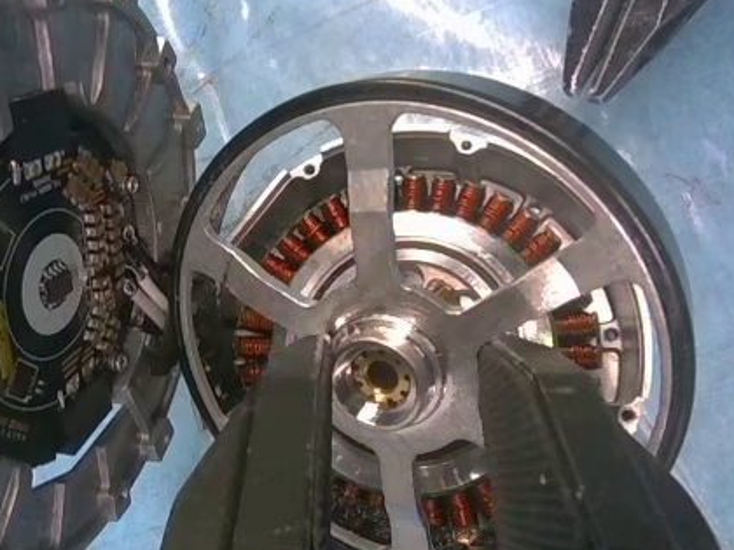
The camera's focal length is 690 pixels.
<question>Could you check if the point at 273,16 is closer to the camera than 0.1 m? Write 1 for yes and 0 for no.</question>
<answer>0</answer>
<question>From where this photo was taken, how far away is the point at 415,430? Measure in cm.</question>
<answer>10.9 cm</answer>
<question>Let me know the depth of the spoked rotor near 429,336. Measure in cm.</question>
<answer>10.5 cm</answer>
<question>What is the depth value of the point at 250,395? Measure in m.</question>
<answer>0.084 m</answer>
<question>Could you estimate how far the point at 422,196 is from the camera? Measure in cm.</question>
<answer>11.3 cm</answer>
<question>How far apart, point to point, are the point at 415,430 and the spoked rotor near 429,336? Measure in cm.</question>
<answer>1.6 cm</answer>
